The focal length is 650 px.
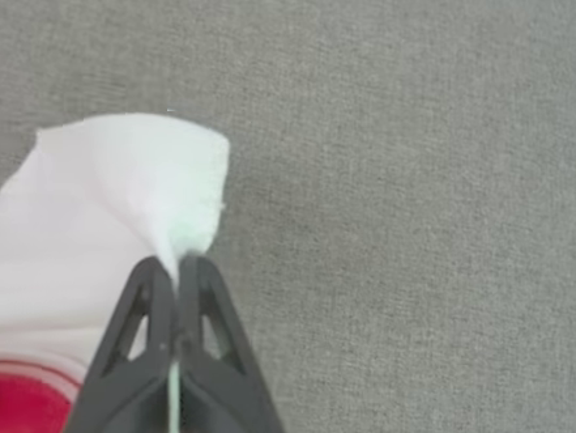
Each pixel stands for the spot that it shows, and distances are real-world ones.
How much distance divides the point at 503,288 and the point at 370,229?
6.4cm

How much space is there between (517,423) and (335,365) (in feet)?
0.27

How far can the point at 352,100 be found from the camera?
0.938 ft

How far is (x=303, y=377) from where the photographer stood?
0.25 meters

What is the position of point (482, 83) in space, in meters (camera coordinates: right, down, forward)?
(0.088, -0.062, 0.316)

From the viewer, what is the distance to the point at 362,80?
0.952 ft

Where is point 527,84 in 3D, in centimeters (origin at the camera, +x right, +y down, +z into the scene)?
(11.1, -6.3, 32.7)

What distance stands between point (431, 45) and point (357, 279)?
0.12m

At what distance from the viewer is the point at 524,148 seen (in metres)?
0.32

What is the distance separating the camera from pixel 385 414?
26.0 cm

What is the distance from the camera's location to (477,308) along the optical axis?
0.940ft

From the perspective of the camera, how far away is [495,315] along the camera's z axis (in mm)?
289

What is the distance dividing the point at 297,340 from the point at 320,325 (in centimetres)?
1.2

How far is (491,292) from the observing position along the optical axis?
291mm

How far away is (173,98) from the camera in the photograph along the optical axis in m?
0.25

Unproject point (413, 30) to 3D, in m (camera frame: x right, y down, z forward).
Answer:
(0.057, -0.086, 0.308)
